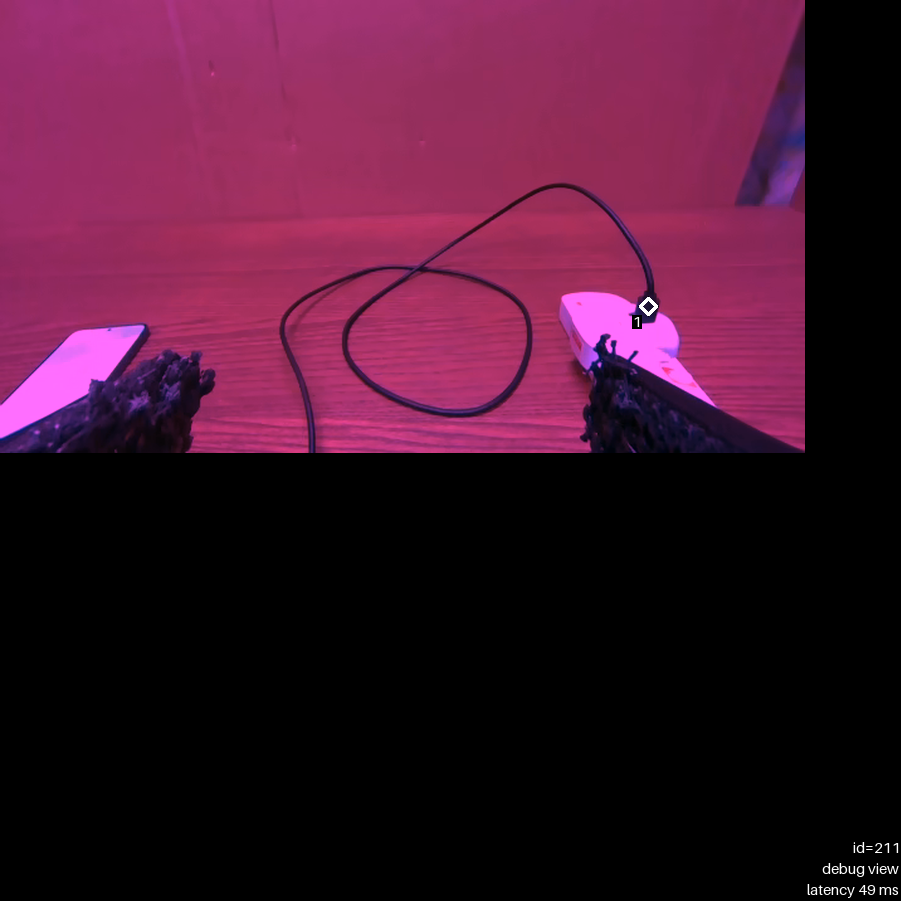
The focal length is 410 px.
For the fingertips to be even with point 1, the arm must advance one hundred seventy millimetres.
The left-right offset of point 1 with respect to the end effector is one hundred seventy-eight millimetres to the right.
